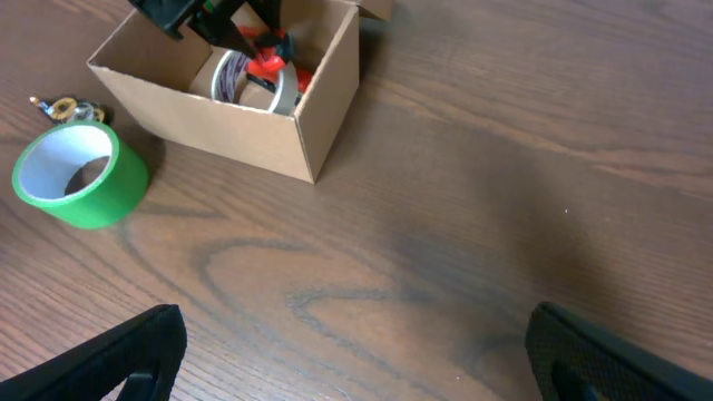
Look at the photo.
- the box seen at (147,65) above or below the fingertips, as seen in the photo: above
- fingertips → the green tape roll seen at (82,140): 36.9 cm
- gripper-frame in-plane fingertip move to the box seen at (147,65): left: 20.2 cm, then up: 4.5 cm
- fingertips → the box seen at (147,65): 36.3 cm
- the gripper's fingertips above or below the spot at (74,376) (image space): above
